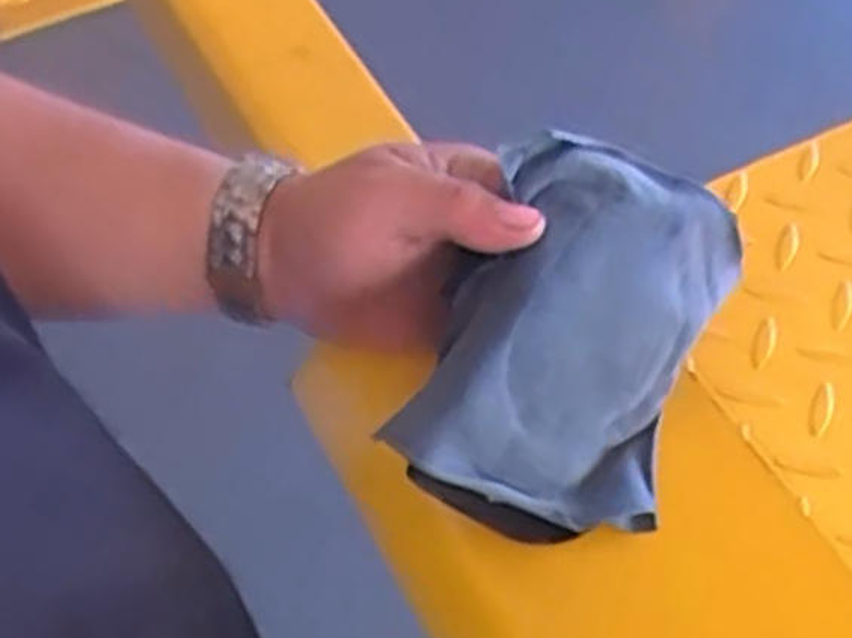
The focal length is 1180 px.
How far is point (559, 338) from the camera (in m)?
0.420
